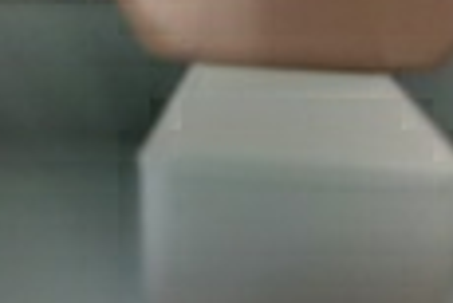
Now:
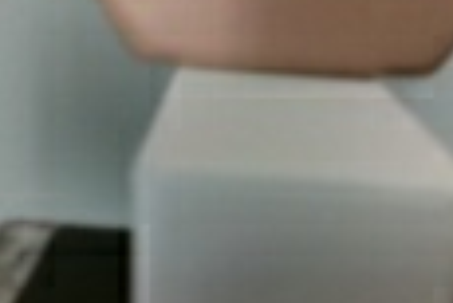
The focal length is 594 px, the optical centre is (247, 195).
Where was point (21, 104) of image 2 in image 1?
out of view
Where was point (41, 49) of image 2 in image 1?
out of view
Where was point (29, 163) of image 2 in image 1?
out of view
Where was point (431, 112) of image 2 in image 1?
out of view
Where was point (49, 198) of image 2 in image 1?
out of view
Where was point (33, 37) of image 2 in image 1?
out of view
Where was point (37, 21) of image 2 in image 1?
out of view
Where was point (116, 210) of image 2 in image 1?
out of view
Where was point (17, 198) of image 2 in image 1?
out of view
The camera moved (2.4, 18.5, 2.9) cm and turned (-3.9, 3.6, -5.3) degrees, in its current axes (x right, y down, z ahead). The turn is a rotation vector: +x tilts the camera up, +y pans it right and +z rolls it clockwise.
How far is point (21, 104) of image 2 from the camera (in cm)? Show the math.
Same point in image 1: out of view, so can't triangulate
Depth by eye ≈ 17.1 cm
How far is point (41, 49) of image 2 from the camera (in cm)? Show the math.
Same point in image 1: out of view, so can't triangulate
Depth by eye ≈ 16.4 cm
